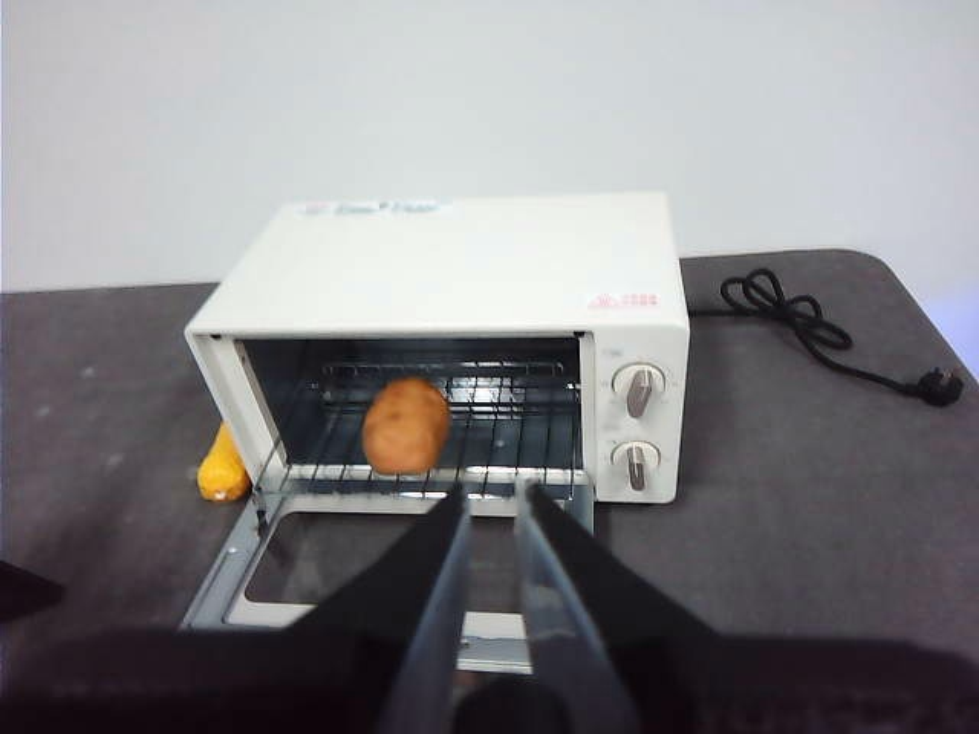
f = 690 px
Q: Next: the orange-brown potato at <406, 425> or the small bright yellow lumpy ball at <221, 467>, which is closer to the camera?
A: It's the orange-brown potato.
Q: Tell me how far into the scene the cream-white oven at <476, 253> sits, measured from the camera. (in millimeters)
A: Maybe 557 mm.
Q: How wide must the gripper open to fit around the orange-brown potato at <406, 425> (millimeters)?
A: My estimate is 64 mm.
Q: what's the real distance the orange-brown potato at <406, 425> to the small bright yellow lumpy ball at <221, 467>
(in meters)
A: 0.222 m
